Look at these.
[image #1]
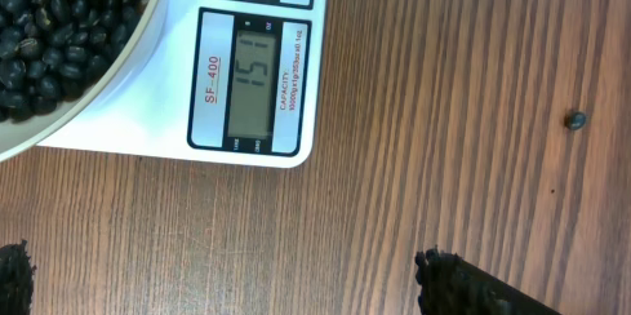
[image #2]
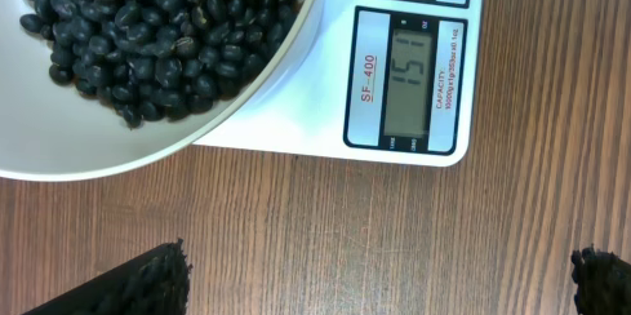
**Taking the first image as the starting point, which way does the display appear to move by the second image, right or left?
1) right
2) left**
1)

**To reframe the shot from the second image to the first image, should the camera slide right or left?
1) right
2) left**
1)

